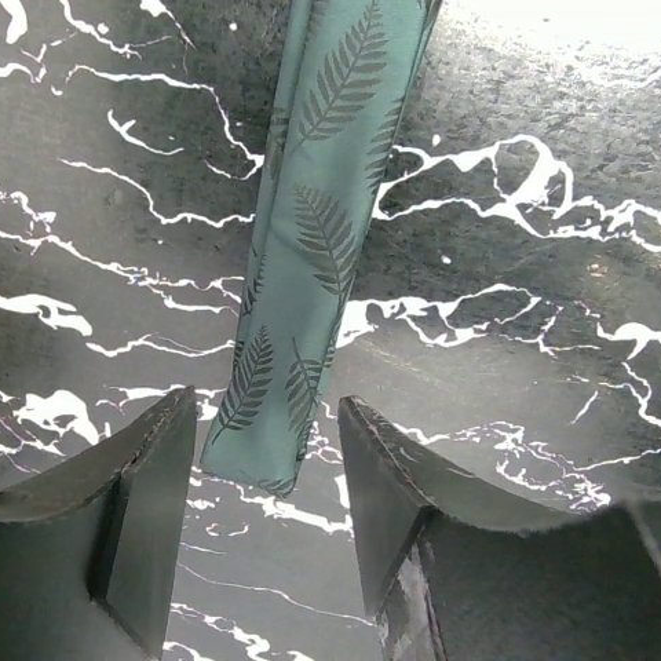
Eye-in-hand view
Need to know: does aligning with the green fabric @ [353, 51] require a leftward move of the jaws? Write 1 for yes and 0 for no. Answer: 0
gripper pushed 4cm where it points... still short of the green fabric? Write 1 for yes and 0 for no. Answer: 1
